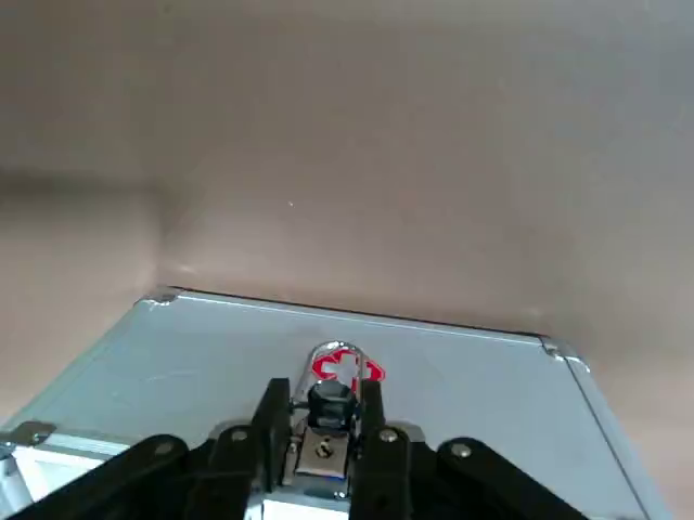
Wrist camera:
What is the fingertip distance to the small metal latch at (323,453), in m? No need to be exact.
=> Around 0.02 m
